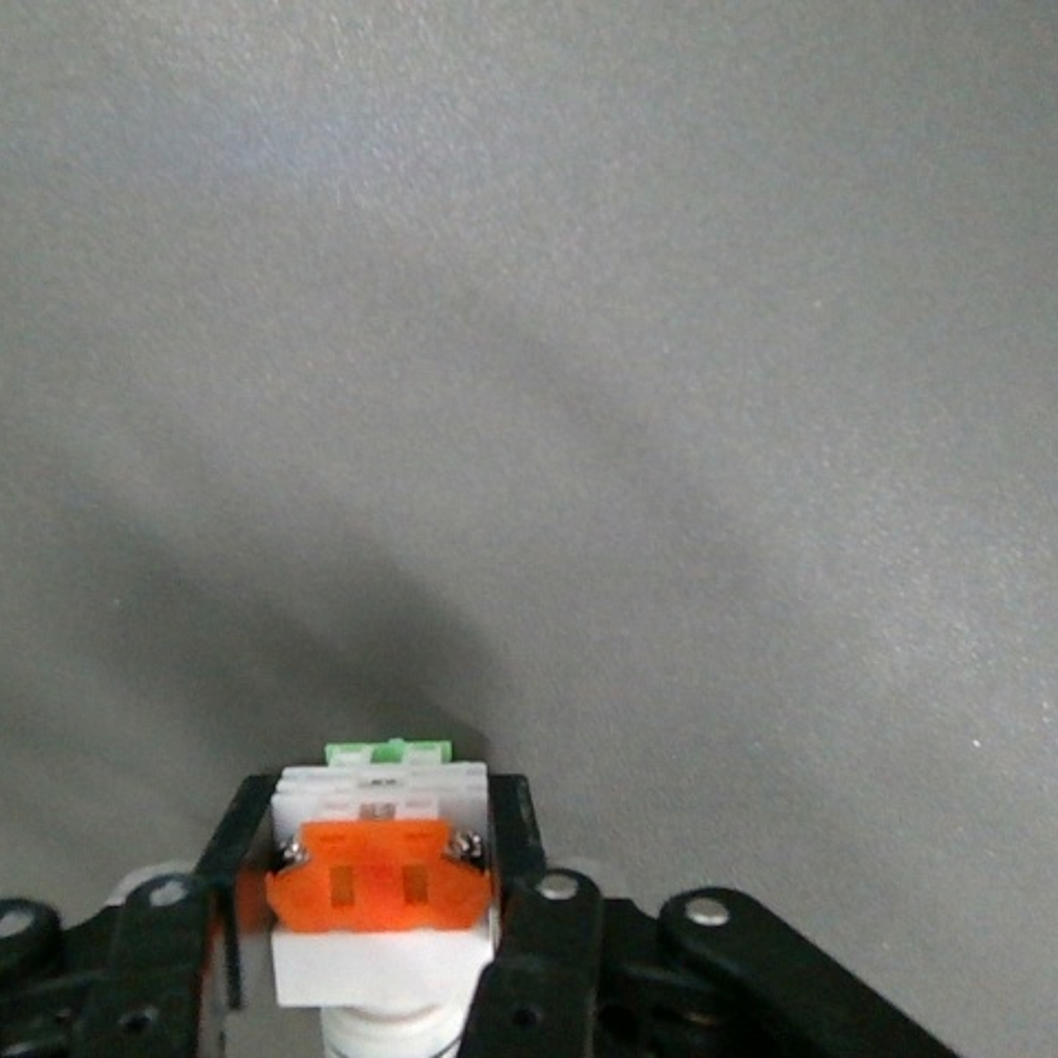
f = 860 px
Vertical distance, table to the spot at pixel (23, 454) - 0.000 metres.
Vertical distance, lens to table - 0.150 metres.
